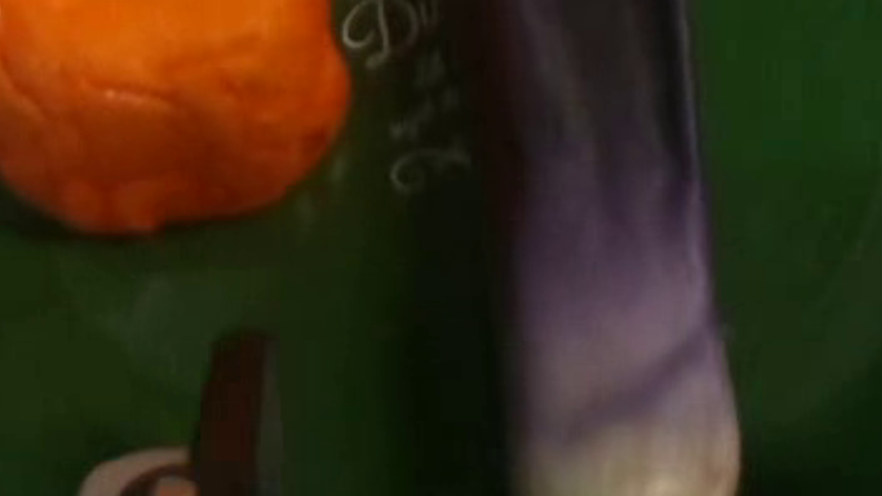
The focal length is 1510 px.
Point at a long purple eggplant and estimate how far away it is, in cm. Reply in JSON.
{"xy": [572, 129], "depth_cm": 21.4}
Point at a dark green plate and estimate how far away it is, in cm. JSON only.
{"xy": [845, 1], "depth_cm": 25.3}
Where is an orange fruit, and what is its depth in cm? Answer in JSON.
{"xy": [144, 11], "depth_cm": 20.4}
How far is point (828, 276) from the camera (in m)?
0.234
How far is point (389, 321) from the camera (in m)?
0.236
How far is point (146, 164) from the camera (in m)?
0.217
